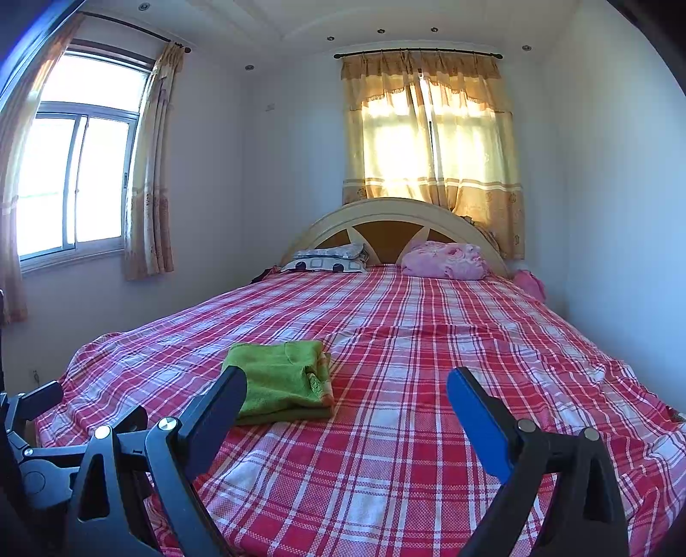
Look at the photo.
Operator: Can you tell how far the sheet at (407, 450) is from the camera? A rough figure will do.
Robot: 31 cm
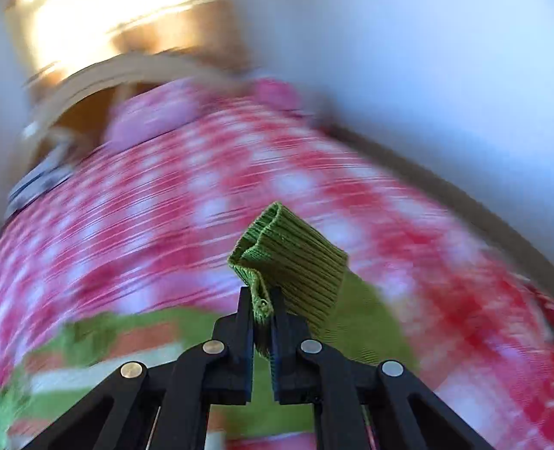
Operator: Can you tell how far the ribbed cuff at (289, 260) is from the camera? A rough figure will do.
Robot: 13 cm
